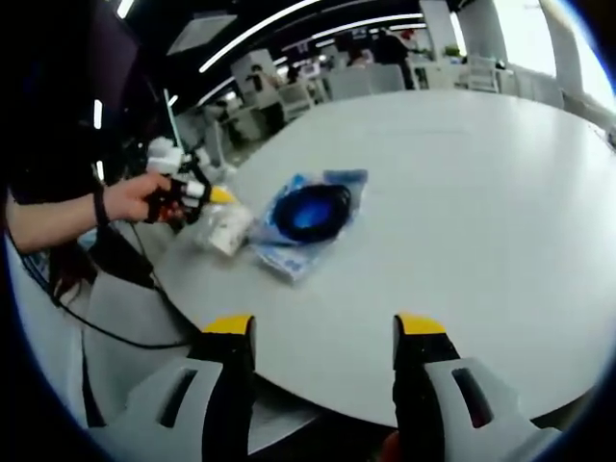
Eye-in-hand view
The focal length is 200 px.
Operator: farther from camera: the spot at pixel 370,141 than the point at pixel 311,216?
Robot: Yes.
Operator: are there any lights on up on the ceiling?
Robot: yes, several long ones
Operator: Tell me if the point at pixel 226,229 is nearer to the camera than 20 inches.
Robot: Yes.
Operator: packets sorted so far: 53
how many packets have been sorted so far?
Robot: 53 packets
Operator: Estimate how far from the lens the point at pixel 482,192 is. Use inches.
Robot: The scene depth at the point at pixel 482,192 is 9.5 inches.
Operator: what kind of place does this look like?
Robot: an open office or workspace
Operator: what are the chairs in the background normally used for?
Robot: sitting on
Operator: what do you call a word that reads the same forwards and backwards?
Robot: a palindrome
